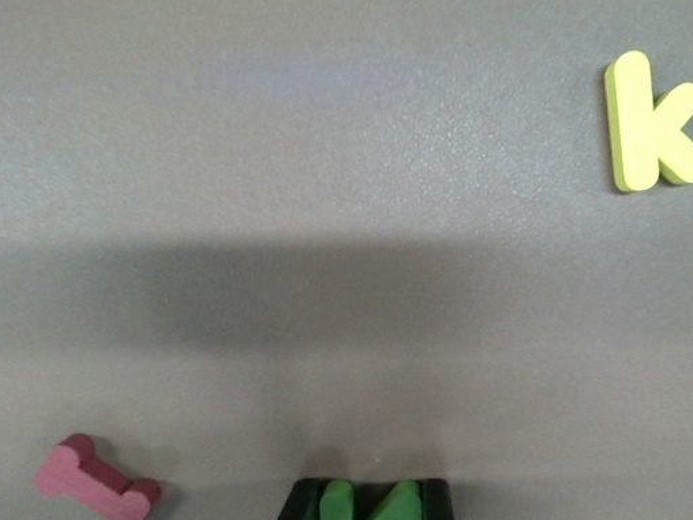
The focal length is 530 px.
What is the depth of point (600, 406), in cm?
15.0
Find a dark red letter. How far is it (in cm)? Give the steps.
Location: (98, 485)
Edge pixels: (50, 453), (144, 518)
Apparent span = √((144 - 50)² + (518 - 453)²) = 114 px
Real span ≈ 3.2 cm
Distance = focal length · real span / apparent span = 530 · 3.2 / 114 = 14.9 cm
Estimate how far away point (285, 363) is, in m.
0.149
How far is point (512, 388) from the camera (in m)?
0.149
